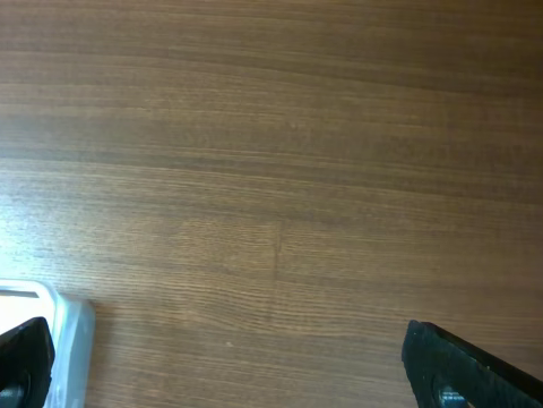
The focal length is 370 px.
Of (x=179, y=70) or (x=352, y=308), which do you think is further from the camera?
(x=179, y=70)

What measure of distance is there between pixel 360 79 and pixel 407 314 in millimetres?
244

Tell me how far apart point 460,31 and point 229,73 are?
10.58 inches

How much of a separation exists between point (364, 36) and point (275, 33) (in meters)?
0.101

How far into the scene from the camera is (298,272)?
342mm

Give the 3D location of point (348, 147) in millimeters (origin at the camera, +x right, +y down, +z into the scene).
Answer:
(78, -57, 383)

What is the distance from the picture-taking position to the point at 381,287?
0.343 meters

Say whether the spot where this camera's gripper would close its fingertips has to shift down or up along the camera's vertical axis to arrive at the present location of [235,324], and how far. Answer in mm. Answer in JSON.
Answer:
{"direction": "down", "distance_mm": 73}

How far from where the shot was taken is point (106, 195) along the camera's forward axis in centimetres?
35.2

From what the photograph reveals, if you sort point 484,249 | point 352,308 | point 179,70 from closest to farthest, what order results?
point 352,308 → point 484,249 → point 179,70

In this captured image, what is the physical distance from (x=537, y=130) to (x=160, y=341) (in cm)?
43.0

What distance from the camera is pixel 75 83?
1.271ft

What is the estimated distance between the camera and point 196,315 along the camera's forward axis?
0.325m

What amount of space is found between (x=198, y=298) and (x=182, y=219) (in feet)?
0.251

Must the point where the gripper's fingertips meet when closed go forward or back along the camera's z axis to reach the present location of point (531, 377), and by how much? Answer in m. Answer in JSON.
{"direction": "back", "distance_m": 0.025}

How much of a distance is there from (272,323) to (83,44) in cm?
37.0

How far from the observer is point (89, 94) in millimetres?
384

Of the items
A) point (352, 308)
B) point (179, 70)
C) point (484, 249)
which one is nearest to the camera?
point (352, 308)

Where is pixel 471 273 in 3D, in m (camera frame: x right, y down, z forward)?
(0.182, 0.064, 0.352)

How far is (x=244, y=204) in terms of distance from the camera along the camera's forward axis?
1.175 ft

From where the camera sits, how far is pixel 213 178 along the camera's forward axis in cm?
36.4

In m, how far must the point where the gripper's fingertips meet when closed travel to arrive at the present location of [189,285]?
0.250

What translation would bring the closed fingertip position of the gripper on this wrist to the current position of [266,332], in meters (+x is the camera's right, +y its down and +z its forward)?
(0.004, 0.079, 0.230)

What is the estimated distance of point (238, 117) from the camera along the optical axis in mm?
386

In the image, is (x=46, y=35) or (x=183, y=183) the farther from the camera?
(x=46, y=35)

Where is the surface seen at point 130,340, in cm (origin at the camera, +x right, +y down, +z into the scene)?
(-12.5, 12.1, 31.4)
